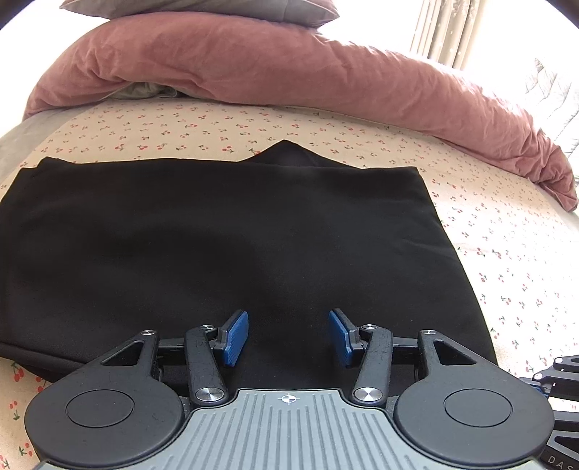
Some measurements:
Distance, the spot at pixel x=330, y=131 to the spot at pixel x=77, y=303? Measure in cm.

Around 41.9cm.

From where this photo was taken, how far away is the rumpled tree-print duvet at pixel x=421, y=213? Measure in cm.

This image doesn't seem to have a rumpled tree-print duvet in it.

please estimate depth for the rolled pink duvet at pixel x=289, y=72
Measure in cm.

Around 38.5cm.

